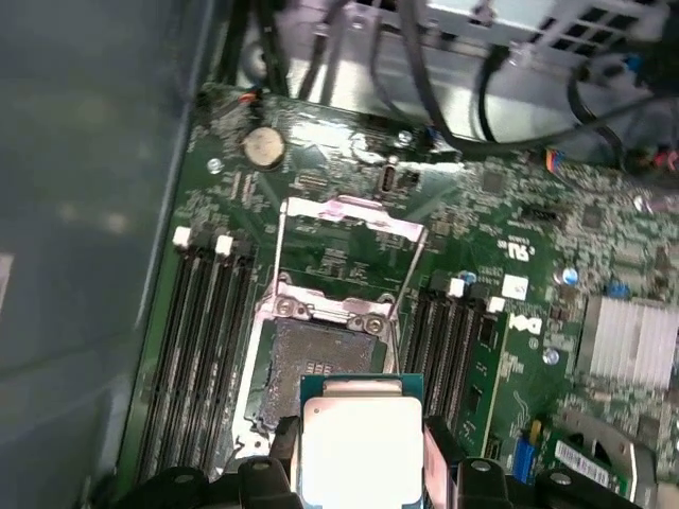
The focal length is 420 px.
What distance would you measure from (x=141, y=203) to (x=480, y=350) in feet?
0.577

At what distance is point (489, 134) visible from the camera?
23.1cm

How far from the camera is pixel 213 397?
0.698 ft

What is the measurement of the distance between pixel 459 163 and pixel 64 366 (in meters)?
0.203

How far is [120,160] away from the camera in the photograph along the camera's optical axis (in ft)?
0.528

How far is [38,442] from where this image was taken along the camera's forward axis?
14.5 centimetres

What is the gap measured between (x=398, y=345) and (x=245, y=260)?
0.090 metres

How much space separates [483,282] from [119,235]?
178 mm

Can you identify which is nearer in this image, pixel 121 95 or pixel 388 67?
pixel 121 95

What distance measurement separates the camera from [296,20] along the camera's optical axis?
0.243m

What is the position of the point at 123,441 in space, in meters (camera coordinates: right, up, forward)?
(-0.110, -0.093, 0.213)

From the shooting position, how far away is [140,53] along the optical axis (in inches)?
6.27

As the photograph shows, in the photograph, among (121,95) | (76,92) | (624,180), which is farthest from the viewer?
(624,180)

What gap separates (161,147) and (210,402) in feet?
0.421

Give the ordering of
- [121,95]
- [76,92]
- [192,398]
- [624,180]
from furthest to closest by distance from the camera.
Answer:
[624,180]
[192,398]
[121,95]
[76,92]

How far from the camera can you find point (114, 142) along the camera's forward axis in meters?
0.154

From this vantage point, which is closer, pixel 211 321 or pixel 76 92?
pixel 76 92

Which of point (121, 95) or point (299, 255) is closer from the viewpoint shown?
point (121, 95)

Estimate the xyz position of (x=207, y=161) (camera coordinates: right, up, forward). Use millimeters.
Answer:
(-69, 52, 221)

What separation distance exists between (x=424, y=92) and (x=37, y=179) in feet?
0.473

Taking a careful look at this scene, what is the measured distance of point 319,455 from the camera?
0.146 m

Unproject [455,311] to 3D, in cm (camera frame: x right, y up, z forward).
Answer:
(6.1, -2.7, 21.9)

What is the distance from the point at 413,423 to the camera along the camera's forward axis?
5.87 inches
